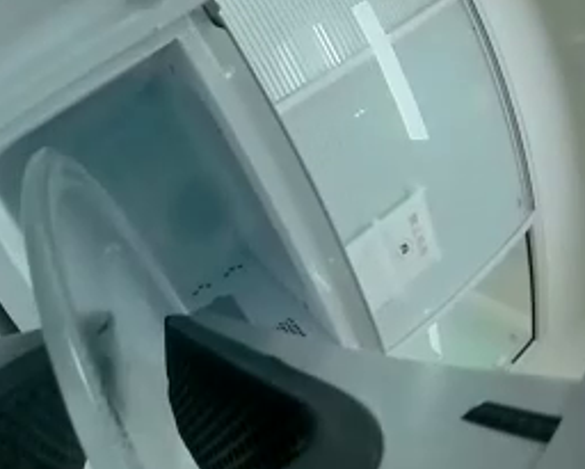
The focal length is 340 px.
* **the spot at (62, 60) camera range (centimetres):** 14
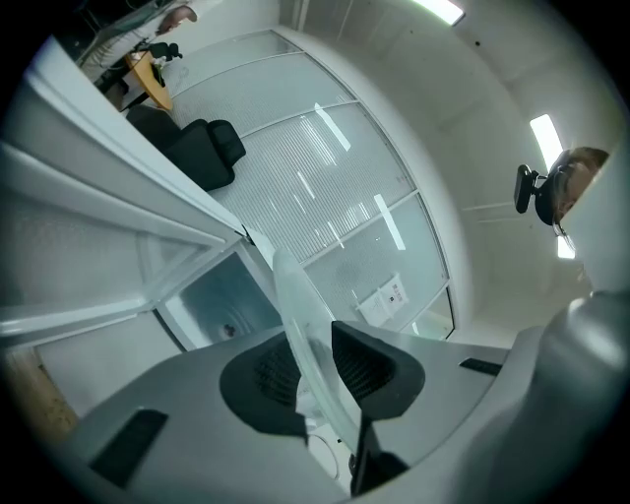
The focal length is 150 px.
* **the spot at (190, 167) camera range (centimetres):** 68
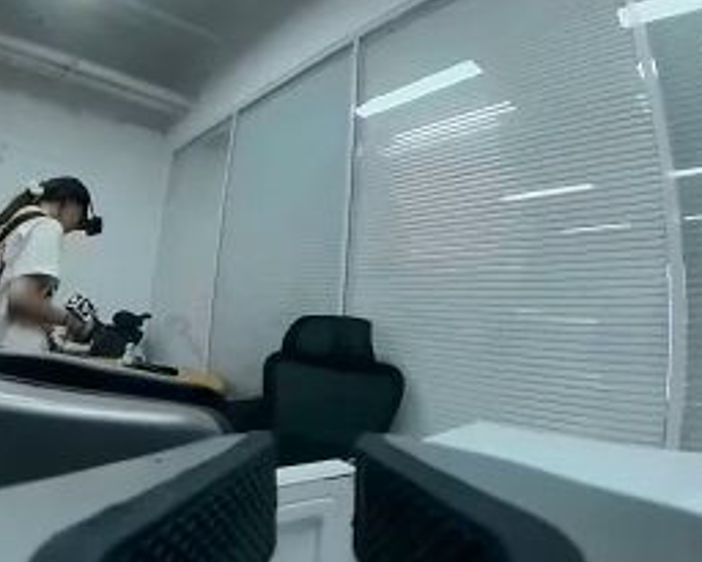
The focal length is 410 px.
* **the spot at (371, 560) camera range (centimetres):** 10
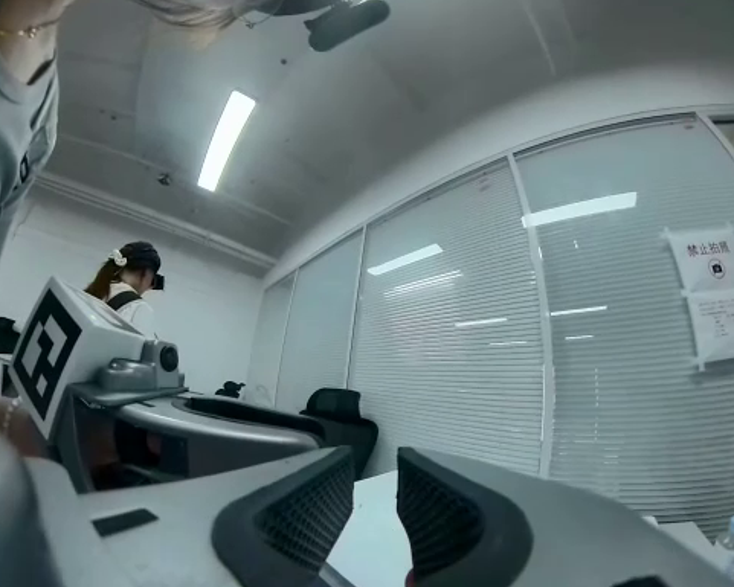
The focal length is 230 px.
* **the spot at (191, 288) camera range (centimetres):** 268
